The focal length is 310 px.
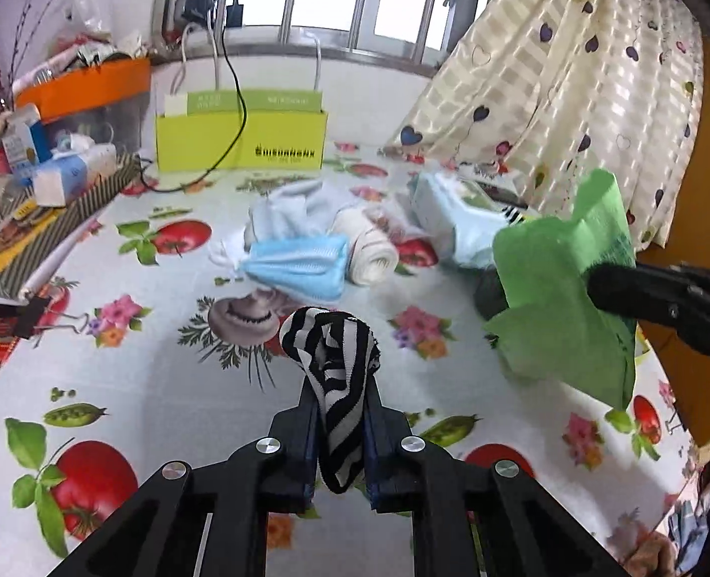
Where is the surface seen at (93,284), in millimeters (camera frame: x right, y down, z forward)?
(-239, -8, 207)

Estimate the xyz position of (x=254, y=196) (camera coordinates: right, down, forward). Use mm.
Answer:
(-126, -119, 367)

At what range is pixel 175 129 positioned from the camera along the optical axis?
14.34 inches

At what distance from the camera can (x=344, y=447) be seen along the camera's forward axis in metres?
0.087

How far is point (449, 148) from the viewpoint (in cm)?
63.9

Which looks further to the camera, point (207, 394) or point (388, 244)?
point (388, 244)

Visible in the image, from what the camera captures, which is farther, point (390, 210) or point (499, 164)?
point (499, 164)

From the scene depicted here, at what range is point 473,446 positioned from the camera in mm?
170

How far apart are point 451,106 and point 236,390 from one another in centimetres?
66.3

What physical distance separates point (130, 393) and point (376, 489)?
0.171m

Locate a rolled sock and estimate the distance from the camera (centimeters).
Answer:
(373, 252), 24.3 centimeters

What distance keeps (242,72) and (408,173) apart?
0.403 metres

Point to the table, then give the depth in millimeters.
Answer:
(176, 401), 156 millimeters

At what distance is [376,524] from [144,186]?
480mm

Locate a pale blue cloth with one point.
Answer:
(288, 211)

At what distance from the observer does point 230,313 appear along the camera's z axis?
0.716ft

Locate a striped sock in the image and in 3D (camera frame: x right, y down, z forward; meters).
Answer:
(332, 357), at (-0.008, 0.025, 0.108)

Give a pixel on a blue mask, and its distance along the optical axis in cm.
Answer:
(294, 267), 22.7 cm

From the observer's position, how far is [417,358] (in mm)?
220

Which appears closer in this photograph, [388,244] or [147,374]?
[147,374]

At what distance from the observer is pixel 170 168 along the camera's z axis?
1.323ft

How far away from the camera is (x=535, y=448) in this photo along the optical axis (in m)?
0.172
